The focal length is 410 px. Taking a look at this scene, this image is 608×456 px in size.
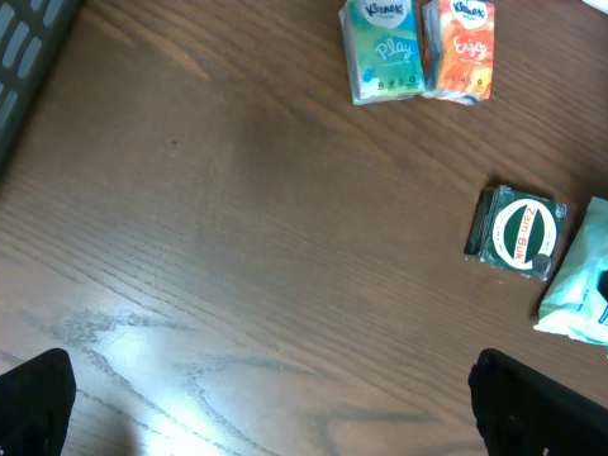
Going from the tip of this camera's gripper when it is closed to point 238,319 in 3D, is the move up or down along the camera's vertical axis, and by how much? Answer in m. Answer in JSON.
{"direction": "down", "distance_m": 0.039}

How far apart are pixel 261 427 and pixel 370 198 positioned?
8.06 inches

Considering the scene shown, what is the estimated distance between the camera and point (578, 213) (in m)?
0.38

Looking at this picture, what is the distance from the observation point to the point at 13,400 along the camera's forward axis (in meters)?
0.07

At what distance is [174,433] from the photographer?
0.31 meters

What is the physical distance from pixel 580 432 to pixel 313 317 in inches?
10.70

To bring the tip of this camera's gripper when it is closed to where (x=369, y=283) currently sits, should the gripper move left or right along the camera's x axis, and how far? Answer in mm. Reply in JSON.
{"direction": "right", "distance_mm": 61}

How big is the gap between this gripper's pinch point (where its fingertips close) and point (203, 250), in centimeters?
23.1

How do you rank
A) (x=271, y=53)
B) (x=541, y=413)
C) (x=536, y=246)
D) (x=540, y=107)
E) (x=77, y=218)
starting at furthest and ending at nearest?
(x=540, y=107) > (x=536, y=246) > (x=271, y=53) > (x=77, y=218) > (x=541, y=413)

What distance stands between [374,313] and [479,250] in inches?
3.83

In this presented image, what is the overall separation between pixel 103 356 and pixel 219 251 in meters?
0.12

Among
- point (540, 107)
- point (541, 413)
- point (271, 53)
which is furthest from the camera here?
point (540, 107)

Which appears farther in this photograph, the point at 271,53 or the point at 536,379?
the point at 271,53

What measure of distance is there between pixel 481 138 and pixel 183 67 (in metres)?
0.25

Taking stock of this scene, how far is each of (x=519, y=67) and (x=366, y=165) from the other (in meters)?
0.16

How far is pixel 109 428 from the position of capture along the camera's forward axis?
0.30 metres

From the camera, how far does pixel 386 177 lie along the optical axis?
34.2 cm

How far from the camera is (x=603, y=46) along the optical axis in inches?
14.89

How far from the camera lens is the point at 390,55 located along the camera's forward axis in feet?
1.00

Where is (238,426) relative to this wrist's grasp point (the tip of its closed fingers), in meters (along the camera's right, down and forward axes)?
(-0.043, 0.125, 0.229)

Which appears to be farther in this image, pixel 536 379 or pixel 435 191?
pixel 435 191

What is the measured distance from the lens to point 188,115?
30.9 centimetres

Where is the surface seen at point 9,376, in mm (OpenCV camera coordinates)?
(-55, 28, 72)

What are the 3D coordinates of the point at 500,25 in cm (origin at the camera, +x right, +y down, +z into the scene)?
(16.5, -17.0, 35.9)

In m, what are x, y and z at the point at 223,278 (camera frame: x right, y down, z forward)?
(-0.063, 0.039, 0.318)

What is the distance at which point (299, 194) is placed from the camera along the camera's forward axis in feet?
1.08

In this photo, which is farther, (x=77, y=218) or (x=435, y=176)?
(x=435, y=176)
